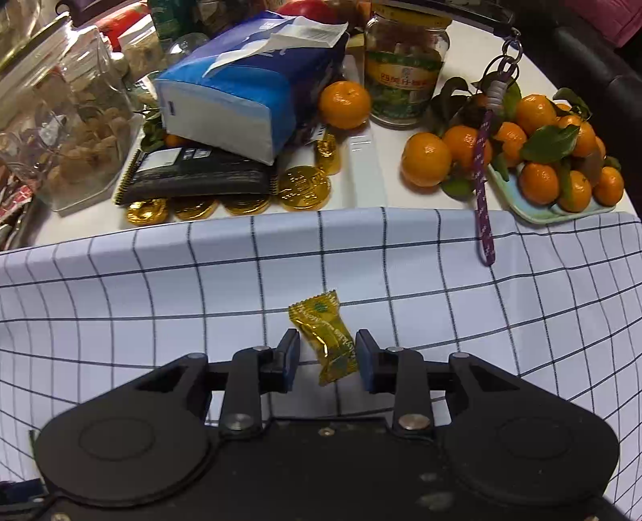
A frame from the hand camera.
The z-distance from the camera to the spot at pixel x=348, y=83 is 8.2 inches.
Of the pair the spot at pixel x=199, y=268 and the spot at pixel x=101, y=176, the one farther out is the spot at pixel x=101, y=176.
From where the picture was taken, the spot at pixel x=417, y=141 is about 8.1 inches away.
